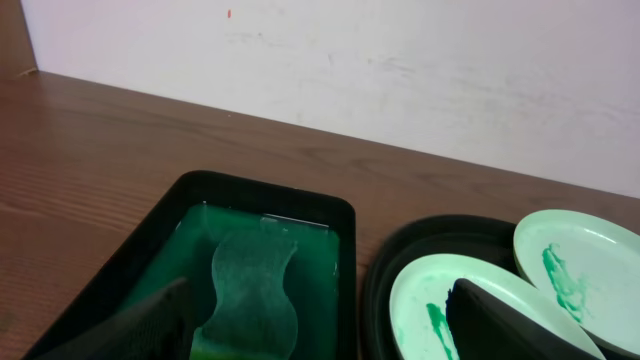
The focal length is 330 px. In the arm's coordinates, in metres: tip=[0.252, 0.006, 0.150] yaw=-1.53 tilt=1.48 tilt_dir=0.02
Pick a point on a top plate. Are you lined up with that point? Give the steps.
Top plate: pixel (576, 250)
Going straight down, the gripper lands: below the picture
Error right in the picture ≈ 0.343 m
Error up in the picture ≈ 0.227 m
Picture right, in the arm's axes = (cos(yaw), sin(yaw)) = (cos(-1.53), sin(-1.53)) = (0.041, -0.999)
Picture up, in the arm's axes = (-sin(yaw), cos(yaw)) = (0.999, 0.041)
Move = error right × picture right + error up × picture up = 0.343 × (0.041, -0.999) + 0.227 × (0.999, 0.041) = (0.241, -0.333) m
Target = tip + move = (0.252, 0.006) + (0.241, -0.333) = (0.493, -0.327) m
Length of the move = √(0.241² + (-0.333)²) = 0.411 m
Lined up (within 0.02 m)? 0.411 ≥ 0.02, so no
